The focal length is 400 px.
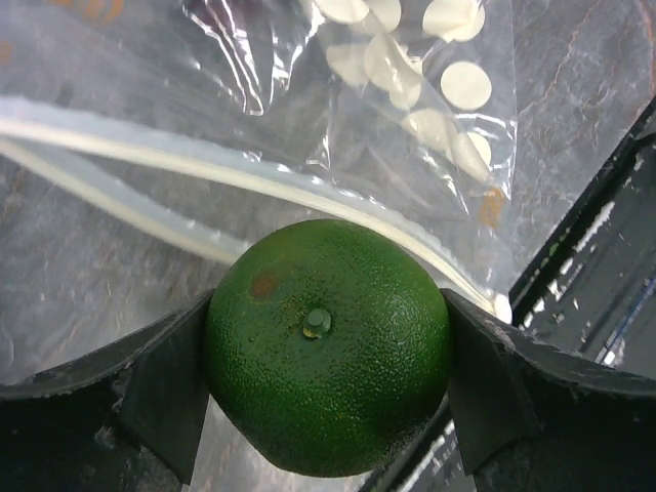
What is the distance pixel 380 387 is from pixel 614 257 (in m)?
0.253

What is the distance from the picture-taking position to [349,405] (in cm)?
9.4

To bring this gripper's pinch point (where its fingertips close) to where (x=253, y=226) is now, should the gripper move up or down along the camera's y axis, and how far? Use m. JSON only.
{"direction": "up", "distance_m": 0.029}

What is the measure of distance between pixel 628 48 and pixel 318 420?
1.146 feet

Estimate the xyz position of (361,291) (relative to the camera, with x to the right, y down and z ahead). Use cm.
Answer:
(0.7, 1.2, 10.3)

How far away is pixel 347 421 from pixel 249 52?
18.7cm

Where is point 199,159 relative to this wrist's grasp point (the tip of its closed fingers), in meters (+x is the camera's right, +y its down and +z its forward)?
(-0.065, -0.062, 0.051)

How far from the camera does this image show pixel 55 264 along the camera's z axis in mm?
179

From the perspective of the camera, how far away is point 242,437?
197 millimetres

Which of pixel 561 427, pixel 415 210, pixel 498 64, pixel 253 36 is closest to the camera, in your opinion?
pixel 561 427

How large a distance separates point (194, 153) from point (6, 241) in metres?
0.090

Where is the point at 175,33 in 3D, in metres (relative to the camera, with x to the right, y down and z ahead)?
(-0.080, -0.107, 0.200)

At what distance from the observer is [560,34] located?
0.898 feet

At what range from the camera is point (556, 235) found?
261 mm

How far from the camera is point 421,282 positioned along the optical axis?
11.5 centimetres

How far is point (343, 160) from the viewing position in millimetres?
222

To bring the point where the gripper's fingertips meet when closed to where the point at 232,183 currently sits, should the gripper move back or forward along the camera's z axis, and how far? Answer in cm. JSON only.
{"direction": "forward", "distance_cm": 5.5}

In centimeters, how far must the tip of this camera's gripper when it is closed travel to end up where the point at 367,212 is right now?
8.5

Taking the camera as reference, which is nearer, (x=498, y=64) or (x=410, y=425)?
(x=410, y=425)

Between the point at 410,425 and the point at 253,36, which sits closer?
the point at 410,425

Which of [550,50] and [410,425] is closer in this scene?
[410,425]

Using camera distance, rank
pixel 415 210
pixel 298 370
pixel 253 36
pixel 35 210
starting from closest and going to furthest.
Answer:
pixel 298 370
pixel 35 210
pixel 253 36
pixel 415 210

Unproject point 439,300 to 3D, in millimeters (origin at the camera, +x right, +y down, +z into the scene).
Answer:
(31, 16, 117)

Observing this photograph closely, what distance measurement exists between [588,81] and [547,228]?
0.371 ft

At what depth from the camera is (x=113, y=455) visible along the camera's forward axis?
70 millimetres

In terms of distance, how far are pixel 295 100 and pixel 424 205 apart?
93 millimetres

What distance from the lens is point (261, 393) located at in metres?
0.098
